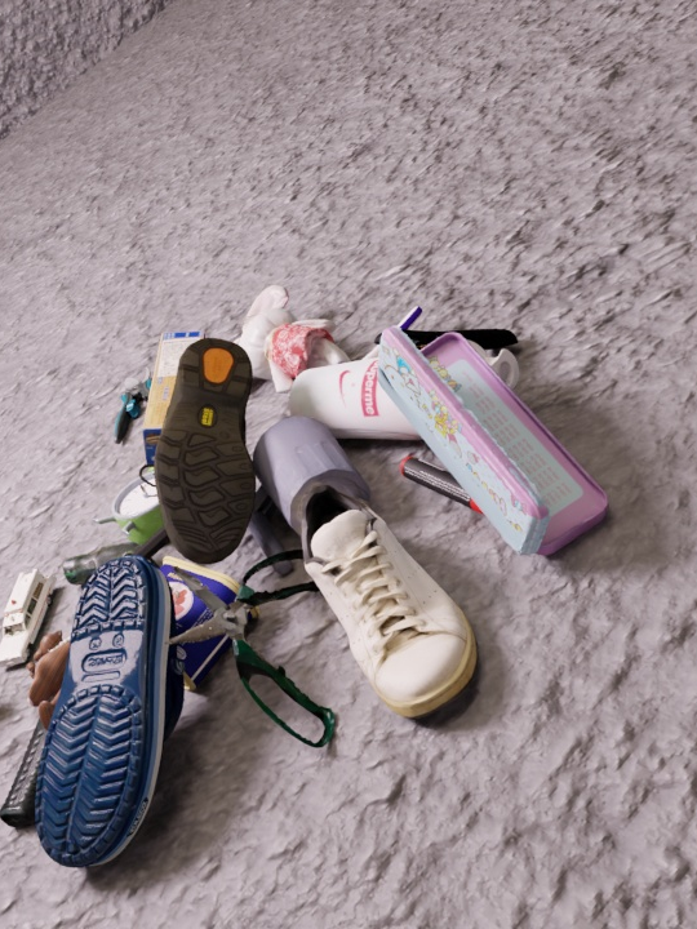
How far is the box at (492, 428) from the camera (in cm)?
94.1
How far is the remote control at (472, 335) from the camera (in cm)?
112.3
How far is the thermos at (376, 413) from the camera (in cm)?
111.9
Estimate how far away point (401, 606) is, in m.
0.886
